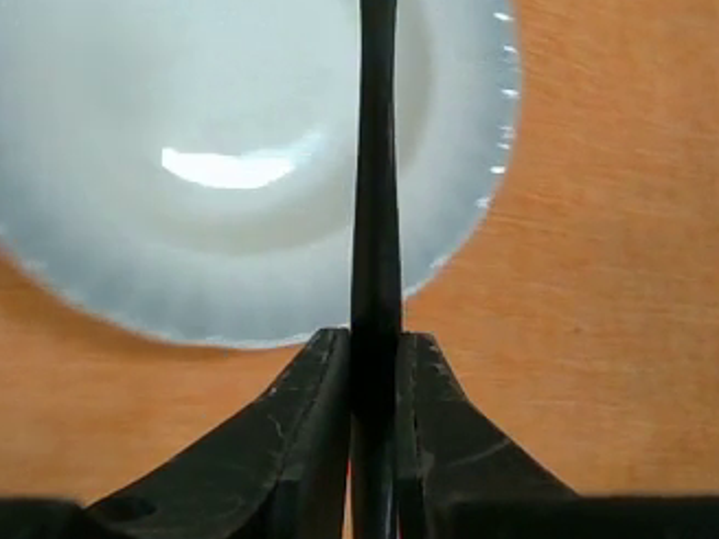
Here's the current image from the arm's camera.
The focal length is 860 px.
Operator: Say which is more distant from the camera: the spot at (x=101, y=110) or the spot at (x=520, y=529).
A: the spot at (x=101, y=110)
B: the spot at (x=520, y=529)
Robot: A
Operator: Which of the spot at (x=487, y=156) and the spot at (x=209, y=448) is at the greater distance from the camera?
A: the spot at (x=209, y=448)
B: the spot at (x=487, y=156)
Robot: B
Operator: So how far away from us is the spot at (x=680, y=53) in this picture?
A: 354 mm
B: 688 mm
C: 182 mm
Robot: A
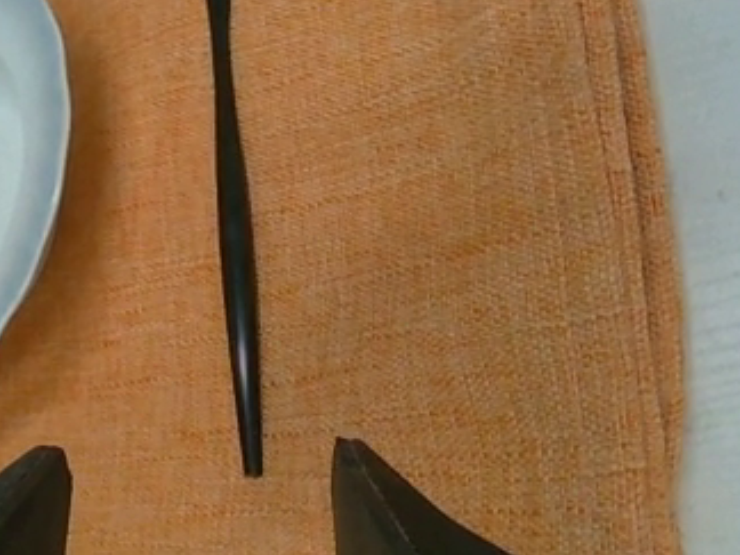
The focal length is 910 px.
Operator: Say which is more distant from the camera: the spot at (x=492, y=473) or the spot at (x=430, y=33).
A: the spot at (x=430, y=33)
B: the spot at (x=492, y=473)
Robot: A
Operator: Which of the spot at (x=30, y=10) and the spot at (x=551, y=277) is at the greater distance from the camera?
A: the spot at (x=551, y=277)
B: the spot at (x=30, y=10)
Robot: B
Operator: So how far away from us is the spot at (x=403, y=334) in this picture?
A: 382 mm
B: 230 mm
Robot: B
